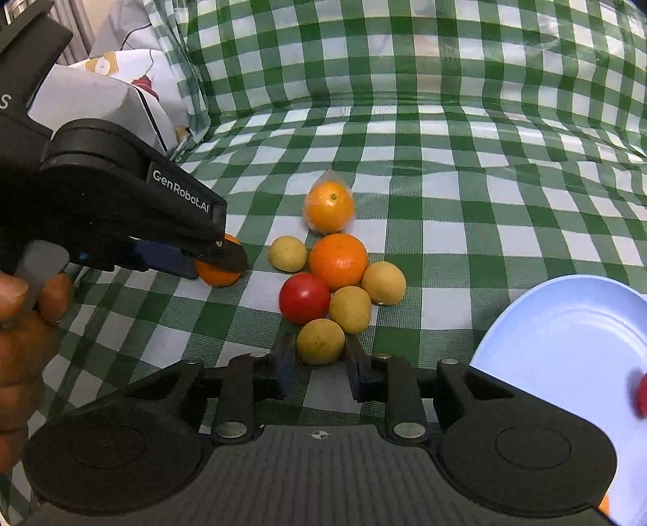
**Where in the image do you see the pale blue plate, and how far from the camera (in centimeters)?**
(566, 344), 13.4 centimeters

**The plastic-wrapped orange width? In centimeters, please.**
Approx. 3.9 centimeters.

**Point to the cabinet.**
I don't see a cabinet.

